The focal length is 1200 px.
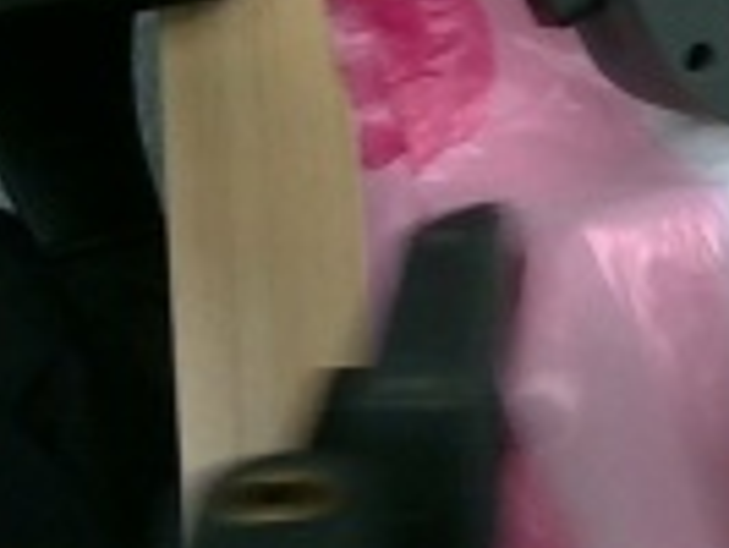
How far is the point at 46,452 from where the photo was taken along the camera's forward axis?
415 millimetres

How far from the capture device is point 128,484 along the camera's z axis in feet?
1.375

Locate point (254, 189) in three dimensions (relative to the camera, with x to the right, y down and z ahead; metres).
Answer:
(-0.036, -0.030, 0.424)

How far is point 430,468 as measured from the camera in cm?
7.8

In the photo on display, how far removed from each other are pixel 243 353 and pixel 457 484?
32.6cm

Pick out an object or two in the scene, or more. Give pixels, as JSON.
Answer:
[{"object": "pink film", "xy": [660, 484]}]

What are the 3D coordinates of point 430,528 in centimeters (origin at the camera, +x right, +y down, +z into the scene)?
(0.5, 1.7, 7.8)

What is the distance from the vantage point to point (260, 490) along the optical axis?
75mm

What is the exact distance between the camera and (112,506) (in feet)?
1.351

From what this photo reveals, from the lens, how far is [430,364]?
8.1 cm

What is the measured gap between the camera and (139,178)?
0.568 m

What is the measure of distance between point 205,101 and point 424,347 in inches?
14.55

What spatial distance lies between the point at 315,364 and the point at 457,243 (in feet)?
0.968

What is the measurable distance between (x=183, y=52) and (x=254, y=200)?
7.0 centimetres

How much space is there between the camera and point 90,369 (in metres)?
0.444
